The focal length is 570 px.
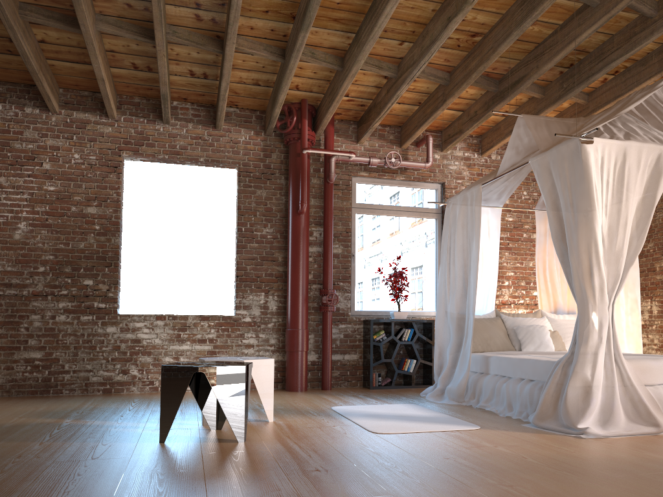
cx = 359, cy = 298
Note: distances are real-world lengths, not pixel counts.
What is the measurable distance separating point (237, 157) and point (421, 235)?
101 inches

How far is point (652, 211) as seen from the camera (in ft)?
13.6

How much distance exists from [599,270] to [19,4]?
514cm

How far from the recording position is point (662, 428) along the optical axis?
12.8 ft

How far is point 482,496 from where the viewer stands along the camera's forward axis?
2455mm

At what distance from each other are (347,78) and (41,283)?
3.90 m

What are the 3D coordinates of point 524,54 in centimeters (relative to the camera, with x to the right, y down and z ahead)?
(163, -244, 572)

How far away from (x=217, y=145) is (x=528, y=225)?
4274mm

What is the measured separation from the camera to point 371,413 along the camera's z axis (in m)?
4.84

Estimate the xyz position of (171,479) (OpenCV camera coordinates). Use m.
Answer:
(-0.89, 0.86, 2.70)

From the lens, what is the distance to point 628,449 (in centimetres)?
343

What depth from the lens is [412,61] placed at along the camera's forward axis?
552 centimetres

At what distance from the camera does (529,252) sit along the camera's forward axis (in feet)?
26.1

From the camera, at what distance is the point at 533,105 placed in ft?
21.8

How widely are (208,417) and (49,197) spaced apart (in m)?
3.75

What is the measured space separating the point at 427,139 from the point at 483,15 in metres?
2.18

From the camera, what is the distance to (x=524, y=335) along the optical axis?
5902mm

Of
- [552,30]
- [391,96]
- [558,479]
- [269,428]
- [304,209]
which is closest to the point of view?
[558,479]

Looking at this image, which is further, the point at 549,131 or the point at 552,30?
the point at 552,30

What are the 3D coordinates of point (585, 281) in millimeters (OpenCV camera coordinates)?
(1607, -114, 4068)

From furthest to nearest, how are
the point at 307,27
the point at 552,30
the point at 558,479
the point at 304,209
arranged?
the point at 304,209 > the point at 552,30 > the point at 307,27 > the point at 558,479

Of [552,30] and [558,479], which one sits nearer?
[558,479]

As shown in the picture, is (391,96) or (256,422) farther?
(391,96)
